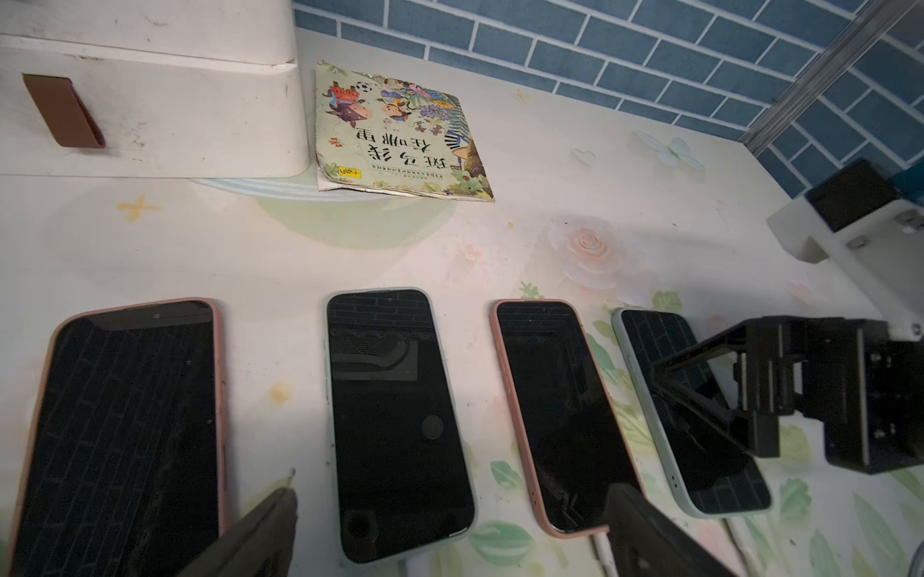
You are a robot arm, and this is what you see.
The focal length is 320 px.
From the fingertips, how far forward (along the gripper axis) is the pink-cased phone at (x=559, y=409)? Use a full sentence. The along-axis distance from the fingertips to the pink-cased phone at (x=559, y=409) works out to 102 millimetres.
How far to go forward till I'm level with the pale-cased phone at (x=395, y=415)? Use a full sentence. The forward offset of the pale-cased phone at (x=395, y=415) from the gripper's fingertips along the tool axis is 81 millimetres.
side-to-side offset of the pink-cased phone at (x=559, y=409) from fingertips
Use a full sentence. The left/right displacement of the pink-cased phone at (x=559, y=409) relative to the tool tip is 73 millimetres to the right.
Measure the sideways offset of the pale-cased phone at (x=395, y=415) from the jaws. Use a full sentence. The left/right gap between the gripper fingers and the pale-cased phone at (x=395, y=415) measures 33 millimetres to the left.
